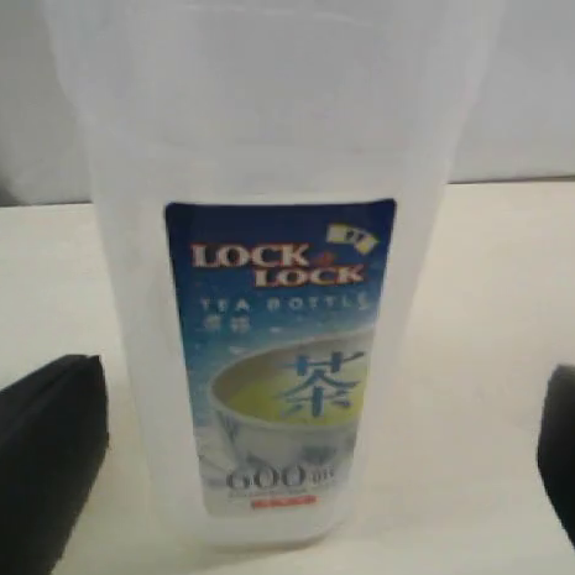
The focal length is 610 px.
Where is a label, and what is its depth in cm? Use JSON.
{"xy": [280, 283], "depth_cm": 10.9}
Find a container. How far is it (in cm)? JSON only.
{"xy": [272, 139], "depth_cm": 9.0}
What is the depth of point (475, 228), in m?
0.316
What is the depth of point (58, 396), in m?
0.089
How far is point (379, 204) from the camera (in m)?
0.101
